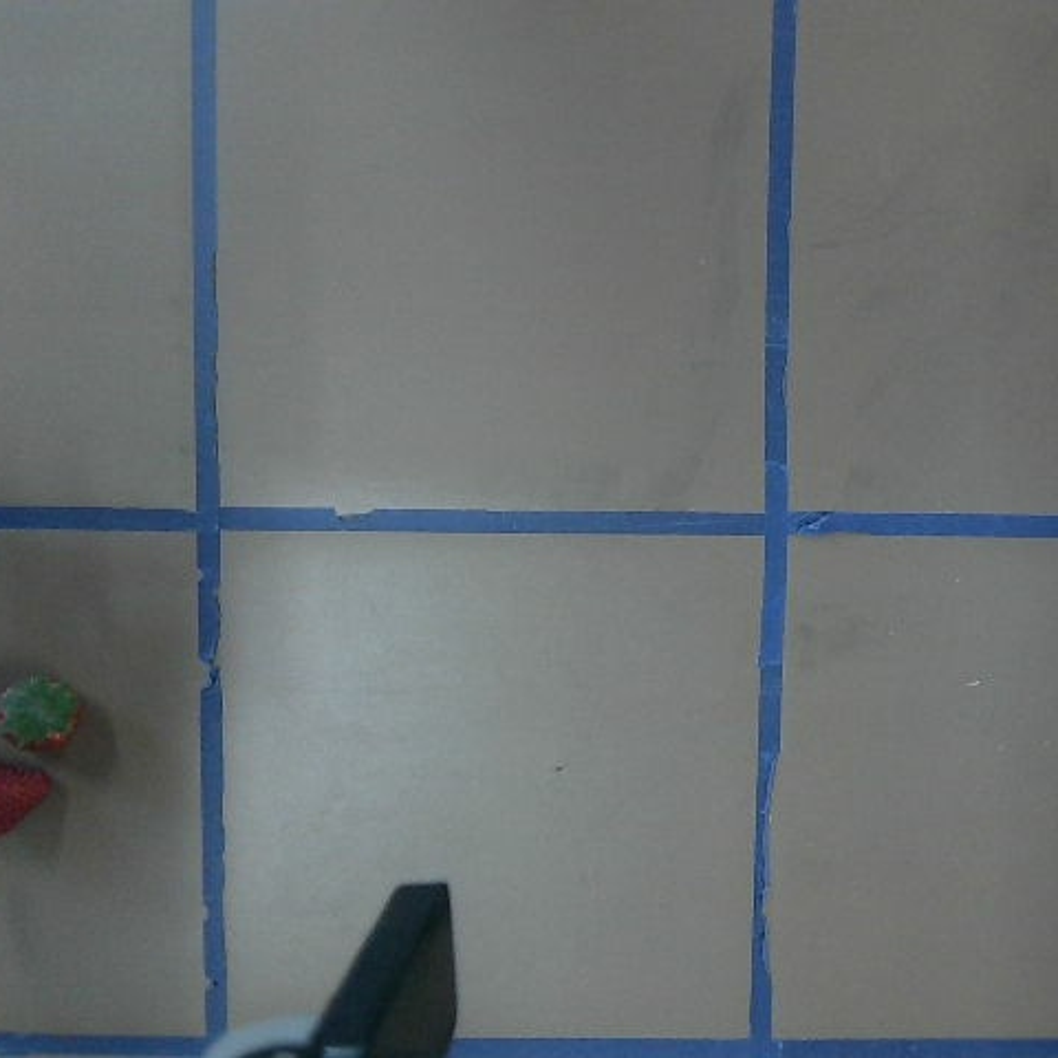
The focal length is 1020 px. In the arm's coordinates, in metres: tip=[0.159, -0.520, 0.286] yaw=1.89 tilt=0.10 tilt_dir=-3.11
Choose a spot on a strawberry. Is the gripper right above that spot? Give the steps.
Strawberry: at (7, 792)
Where the gripper would land: (697, 658)
Error right in the picture: about -0.289 m
Error up in the picture: about -0.048 m
Picture right, in the arm's axes = (cos(yaw), sin(yaw)) = (cos(1.89), sin(1.89)) = (-0.314, 0.949)
Picture up, in the arm's axes = (-sin(yaw), cos(yaw)) = (-0.949, -0.314)
Move = error right * picture right + error up * picture up = -0.289 * (-0.314, 0.949) + (-0.048) * (-0.949, -0.314) = (0.136, -0.259) m
New position = tip + move = (0.159, -0.520) + (0.136, -0.259) = (0.295, -0.779) m
Length of the move = sqrt(0.136^2 + (-0.259)^2) = 0.293 m
Lined up (within 0.02 m)? 0.293 >= 0.02, so no
